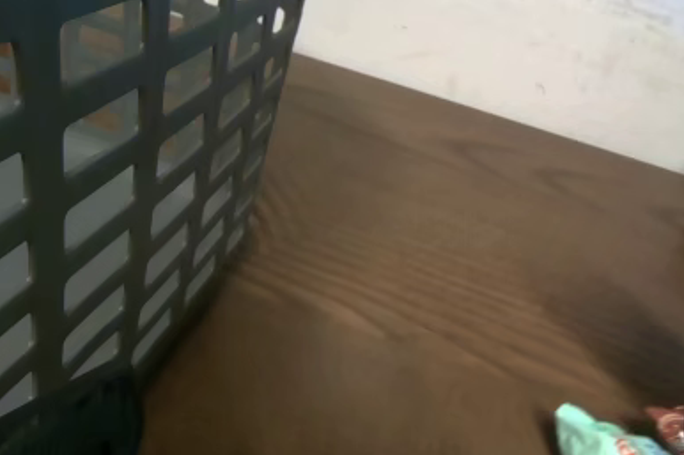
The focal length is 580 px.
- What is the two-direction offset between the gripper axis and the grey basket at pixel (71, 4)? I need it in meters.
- left 0.064 m, up 0.056 m
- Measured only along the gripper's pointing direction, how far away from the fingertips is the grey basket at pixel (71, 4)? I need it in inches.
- 1.7 in
